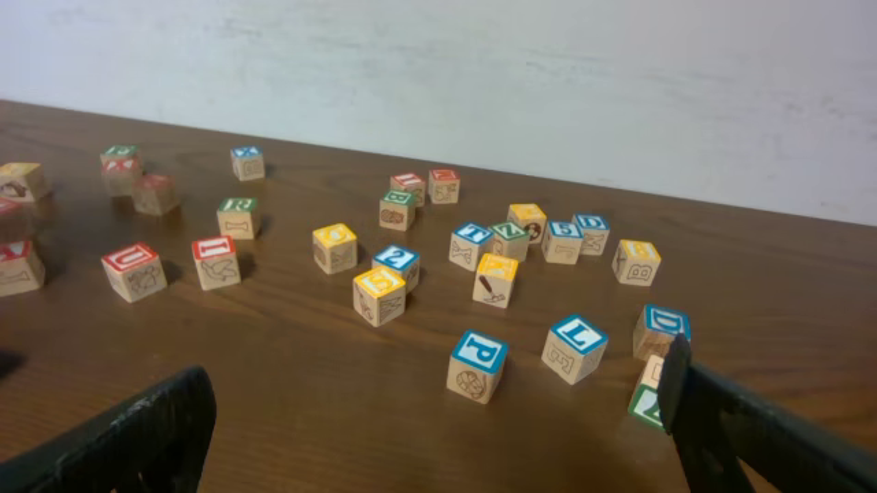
How far would the fingers have to move in a straight line to touch the cube near (480, 354), in m? Digits only.
Answer: 0.198
